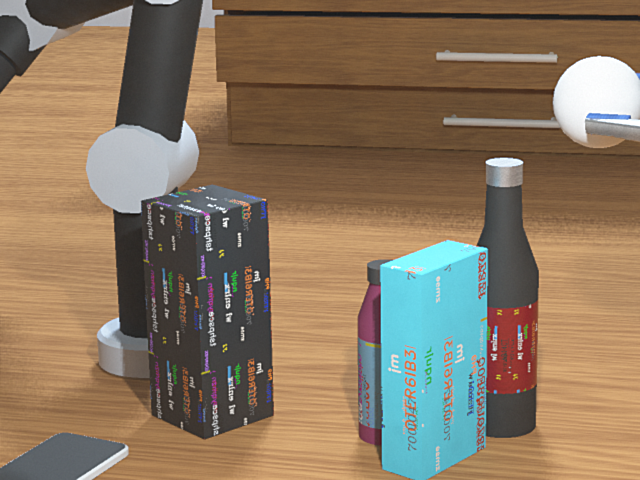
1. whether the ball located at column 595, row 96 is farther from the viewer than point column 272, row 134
No.
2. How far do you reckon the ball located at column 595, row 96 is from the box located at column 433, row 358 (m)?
0.25m.
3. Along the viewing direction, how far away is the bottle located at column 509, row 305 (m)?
1.32m.
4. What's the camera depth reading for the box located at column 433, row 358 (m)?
1.25m.
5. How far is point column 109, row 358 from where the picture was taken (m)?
1.51m.
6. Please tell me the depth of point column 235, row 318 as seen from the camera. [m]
1.36m.
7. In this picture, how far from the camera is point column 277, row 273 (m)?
1.82m.
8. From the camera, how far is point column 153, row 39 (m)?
1.42m.
